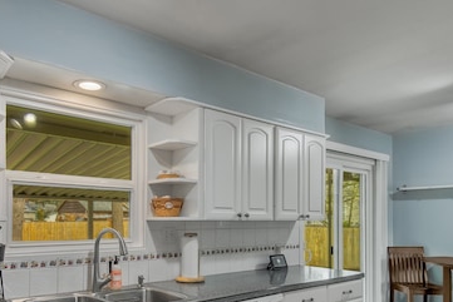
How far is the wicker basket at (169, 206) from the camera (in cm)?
251.0
